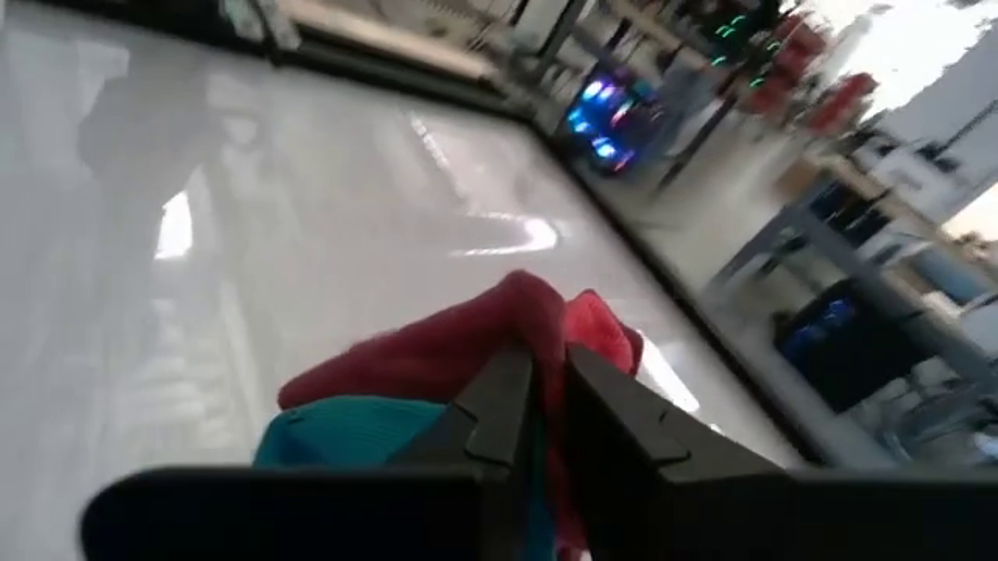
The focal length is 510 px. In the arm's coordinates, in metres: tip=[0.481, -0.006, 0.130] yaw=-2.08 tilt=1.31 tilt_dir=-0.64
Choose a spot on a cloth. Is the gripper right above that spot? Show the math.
Cloth: at (417, 363)
Spot straight below the gripper: (546, 364)
Error right in the image ≈ -0.025 m
Error up in the image ≈ -0.002 m
Image right, in the arm's axes = (cos(yaw), sin(yaw)) = (cos(-2.08), sin(-2.08)) = (-0.487, -0.873)
Image up, in the arm's axes = (-sin(yaw), cos(yaw)) = (0.873, -0.487)
Move = error right * image right + error up * image up = -0.025 * (-0.487, -0.873) + (-0.002) * (0.873, -0.487) = (0.010, 0.023) m
Goal = tip + move = (0.481, -0.006) + (0.010, 0.023) = (0.491, 0.017) m
Length of the move = sqrt(0.010^2 + 0.023^2) = 0.025 m
Lined up (within 0.02 m)? 0.025 >= 0.02, so no
